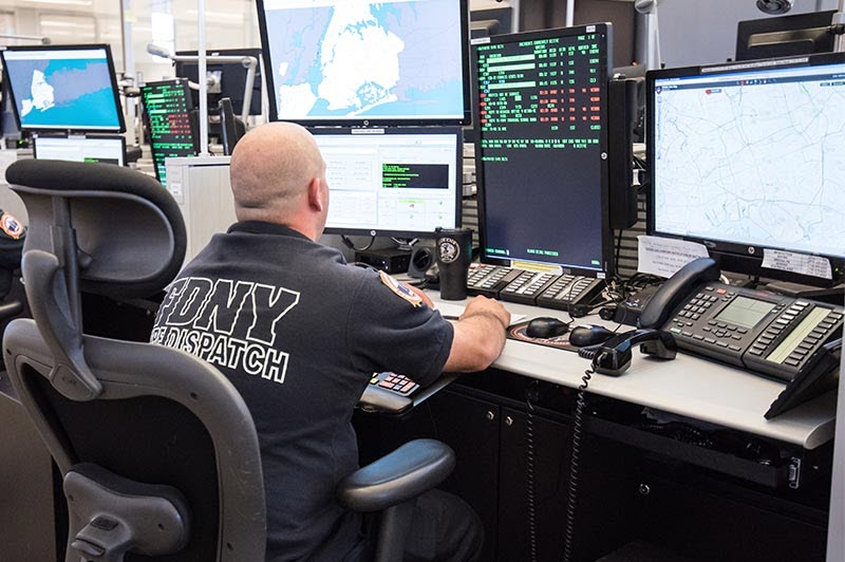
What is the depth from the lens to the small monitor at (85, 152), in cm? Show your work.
Edge pixels: (33, 149), (126, 151)
True size across the line of sight ≈ 36.0 cm
Apparent size = √((126 − 33)² + (151 − 149)²) = 93 px
Focal length ≈ 840 px
Distance = focal length × true size / apparent size = 840 × 36.0 / 93 = 325.2 cm
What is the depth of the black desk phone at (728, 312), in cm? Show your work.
Edge pixels: (657, 288), (820, 347)
True size across the line of sight ≈ 29.0 cm
Apparent size = √((820 − 657)² + (347 − 288)²) = 173 px
Distance = focal length × true size / apparent size = 840 × 29.0 / 173 = 140.8 cm
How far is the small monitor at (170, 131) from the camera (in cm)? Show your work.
Edge pixels: (150, 82), (164, 184)
True size across the line of sight ≈ 37.9 cm
Apparent size = √((164 − 150)² + (184 − 82)²) = 103 px
Distance = focal length × true size / apparent size = 840 × 37.9 / 103 = 309.1 cm
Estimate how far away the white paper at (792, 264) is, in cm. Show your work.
Edge pixels: (762, 257), (832, 269)
True size across the line of sight ≈ 12.2 cm
Apparent size = √((832 − 762)² + (269 − 257)²) = 71 px
Distance = focal length × true size / apparent size = 840 × 12.2 / 71 = 144.3 cm
